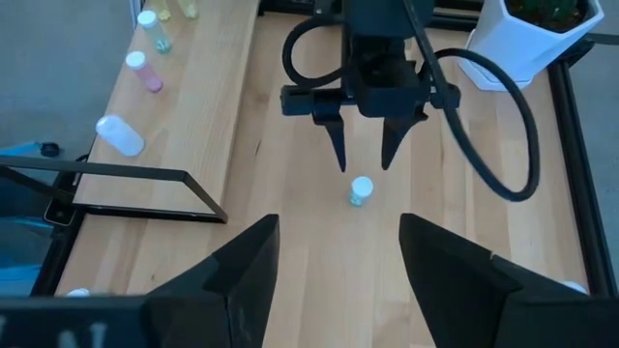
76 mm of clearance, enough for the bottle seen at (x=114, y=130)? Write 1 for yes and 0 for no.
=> 1
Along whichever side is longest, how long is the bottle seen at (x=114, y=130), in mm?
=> Judging from the image, the bottle seen at (x=114, y=130) is about 66 mm long.
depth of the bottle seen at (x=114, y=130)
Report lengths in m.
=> The bottle seen at (x=114, y=130) lies at roughly 0.387 m from the camera.
